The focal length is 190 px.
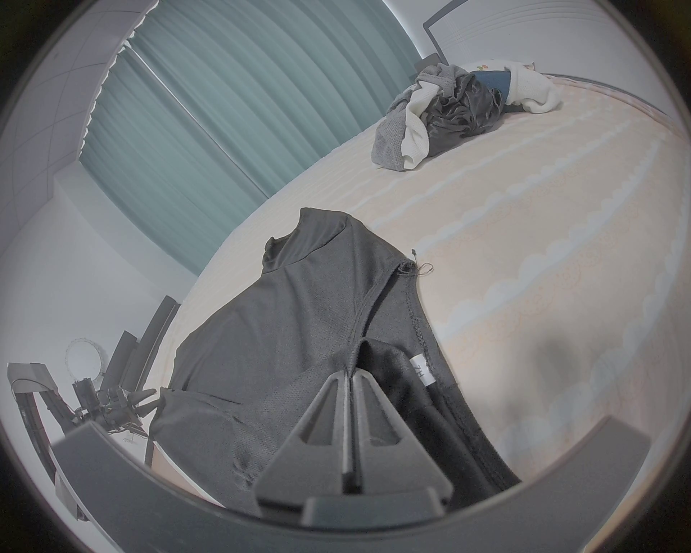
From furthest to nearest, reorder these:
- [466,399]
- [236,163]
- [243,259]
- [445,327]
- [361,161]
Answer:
1. [236,163]
2. [243,259]
3. [361,161]
4. [445,327]
5. [466,399]

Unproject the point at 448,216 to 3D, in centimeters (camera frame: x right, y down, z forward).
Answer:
(10.2, -6.0, 16.5)

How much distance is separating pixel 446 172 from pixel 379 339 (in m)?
0.228

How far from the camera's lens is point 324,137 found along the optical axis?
129.0cm

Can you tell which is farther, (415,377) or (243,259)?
(243,259)

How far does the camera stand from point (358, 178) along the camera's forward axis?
376mm

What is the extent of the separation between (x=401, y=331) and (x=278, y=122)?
173.3cm

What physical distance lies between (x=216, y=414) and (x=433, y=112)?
51.1 cm

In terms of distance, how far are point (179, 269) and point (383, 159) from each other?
3.042 m

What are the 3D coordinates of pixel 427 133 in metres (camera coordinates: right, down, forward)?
(0.130, -0.225, 0.233)

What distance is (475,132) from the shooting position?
22.7 cm

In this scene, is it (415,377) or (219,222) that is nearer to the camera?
(415,377)

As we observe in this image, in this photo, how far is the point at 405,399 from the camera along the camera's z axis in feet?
0.281

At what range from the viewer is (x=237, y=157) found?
51.86 inches

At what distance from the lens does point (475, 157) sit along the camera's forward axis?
19.5 cm

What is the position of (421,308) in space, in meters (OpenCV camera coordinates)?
(0.054, 0.022, 0.124)

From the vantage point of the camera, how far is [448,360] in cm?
9.7

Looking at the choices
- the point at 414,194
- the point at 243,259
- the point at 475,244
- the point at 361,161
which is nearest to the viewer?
the point at 475,244

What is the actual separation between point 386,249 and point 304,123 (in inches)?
63.13

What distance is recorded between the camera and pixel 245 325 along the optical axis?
256 mm

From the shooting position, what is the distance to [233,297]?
36.4 cm

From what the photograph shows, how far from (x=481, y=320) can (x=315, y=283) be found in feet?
0.556

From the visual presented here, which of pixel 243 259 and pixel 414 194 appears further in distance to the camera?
pixel 243 259
